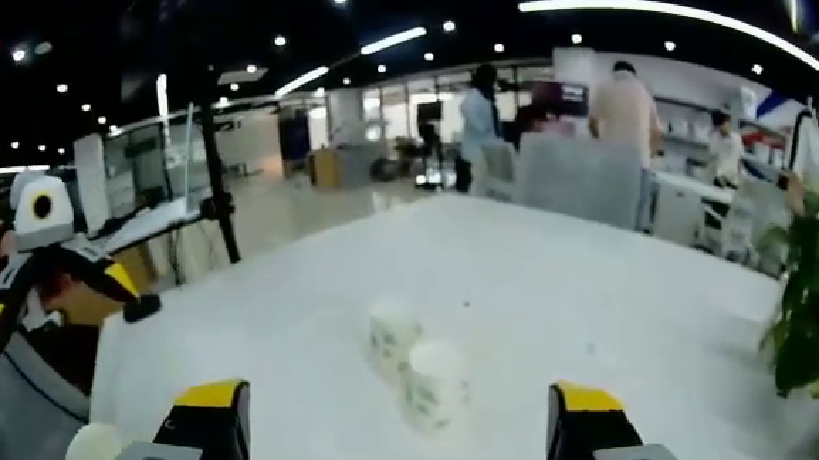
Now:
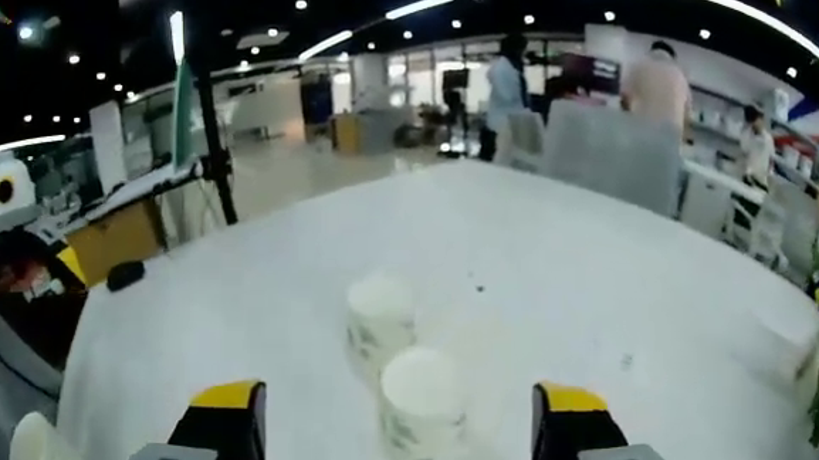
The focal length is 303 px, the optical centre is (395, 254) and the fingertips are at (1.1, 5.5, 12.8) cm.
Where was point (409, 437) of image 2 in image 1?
[433, 402]
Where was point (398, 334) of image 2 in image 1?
[411, 334]
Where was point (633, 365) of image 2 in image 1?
[608, 357]
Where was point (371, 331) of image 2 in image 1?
[391, 333]
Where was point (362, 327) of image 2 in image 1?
[384, 331]
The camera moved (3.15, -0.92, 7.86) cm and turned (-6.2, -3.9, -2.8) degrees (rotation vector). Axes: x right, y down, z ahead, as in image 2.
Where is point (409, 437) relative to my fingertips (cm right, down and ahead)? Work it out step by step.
Same point in image 1: (433, 402)
Lens distortion: too large to triangulate
Depth ≈ 14.9 cm
Right of the camera ≈ 0.8 cm
Down from the camera ≈ 10.4 cm
From the fingertips = (right, down, depth) - fingertips = (0.8, 10.4, 14.9) - (1.1, 5.5, 12.8) = (-0.3, 4.9, 2.1) cm
Between the fingers? no
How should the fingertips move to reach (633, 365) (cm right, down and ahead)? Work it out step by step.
Same point in image 1: (608, 357)
Lens distortion: too large to triangulate
Depth ≈ 22.0 cm
Right of the camera ≈ 24.2 cm
Down from the camera ≈ 11.3 cm
From the fingertips = (right, down, depth) - fingertips = (24.2, 11.3, 22.0) - (1.1, 5.5, 12.8) = (23.1, 5.8, 9.2) cm
Between the fingers? no
